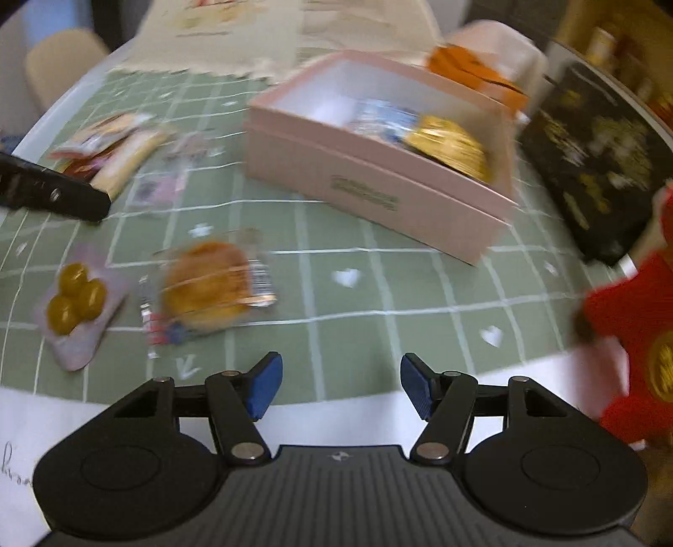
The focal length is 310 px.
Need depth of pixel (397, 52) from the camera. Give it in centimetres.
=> 47.9 cm
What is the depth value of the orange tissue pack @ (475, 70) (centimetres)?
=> 33.1 cm
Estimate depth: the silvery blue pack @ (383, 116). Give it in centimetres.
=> 29.8 cm
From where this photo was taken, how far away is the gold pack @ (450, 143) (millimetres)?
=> 250 mm
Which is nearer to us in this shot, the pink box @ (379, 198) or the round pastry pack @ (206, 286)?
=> the round pastry pack
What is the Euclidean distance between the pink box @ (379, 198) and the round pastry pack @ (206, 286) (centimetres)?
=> 12.6 cm
